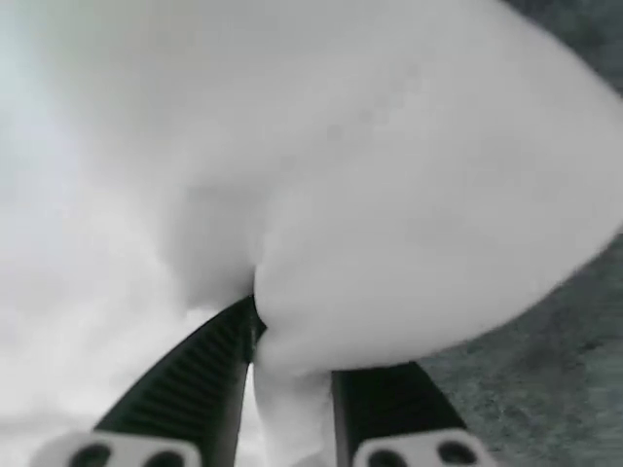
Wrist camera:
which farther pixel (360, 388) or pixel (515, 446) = Pixel (515, 446).
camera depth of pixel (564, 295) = 12.7 cm.
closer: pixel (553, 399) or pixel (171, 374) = Pixel (171, 374).
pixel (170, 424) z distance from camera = 10.9 cm.
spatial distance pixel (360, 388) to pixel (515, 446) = 7.7 cm.
